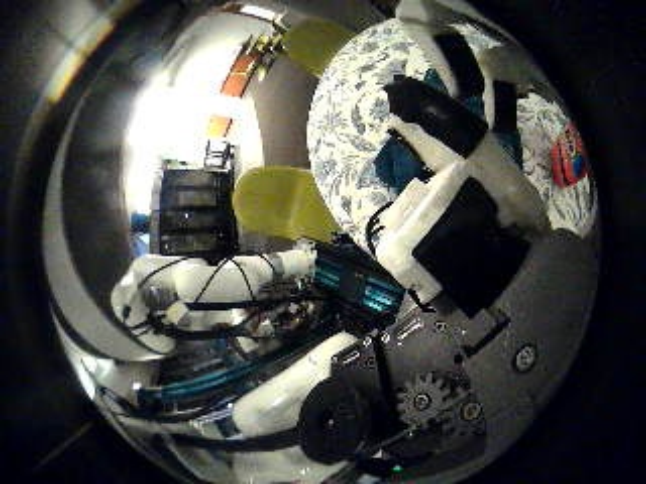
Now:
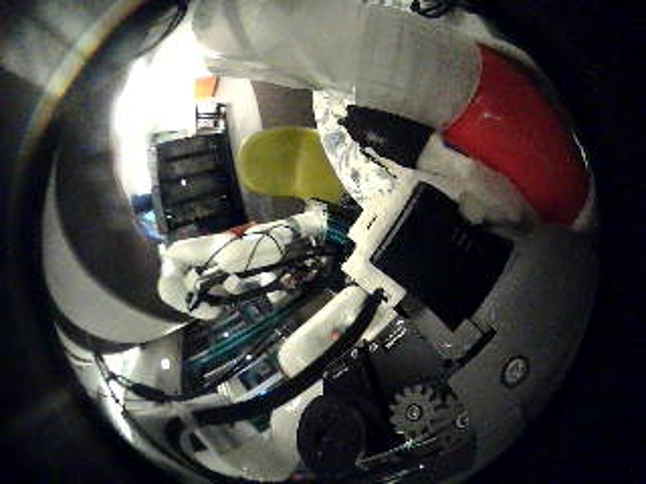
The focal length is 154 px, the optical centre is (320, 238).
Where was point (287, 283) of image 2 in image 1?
[253, 328]
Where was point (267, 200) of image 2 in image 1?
[262, 243]
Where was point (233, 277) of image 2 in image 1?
[179, 306]
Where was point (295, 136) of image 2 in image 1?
[292, 175]
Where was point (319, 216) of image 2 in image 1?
[308, 255]
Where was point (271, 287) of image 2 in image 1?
[236, 330]
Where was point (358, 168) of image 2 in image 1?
[349, 196]
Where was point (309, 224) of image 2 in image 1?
[295, 263]
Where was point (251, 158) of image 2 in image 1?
[247, 190]
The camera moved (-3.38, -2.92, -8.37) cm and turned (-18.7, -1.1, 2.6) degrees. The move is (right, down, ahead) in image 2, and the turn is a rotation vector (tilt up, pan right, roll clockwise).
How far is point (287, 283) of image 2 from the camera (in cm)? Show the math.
Match in image 1: (253, 328)
Lens distortion: too large to triangulate
Estimated depth ≈ 40.5 cm
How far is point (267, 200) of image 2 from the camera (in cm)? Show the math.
Match in image 1: (262, 243)
Lens distortion: small
Without the rotation = (262, 243) rotated by (18.7, 1.1, -2.6) degrees = (262, 194)
Shift in y = 194 − 200 = -6 px, too small to triangulate
Estimated depth ≈ 234.9 cm
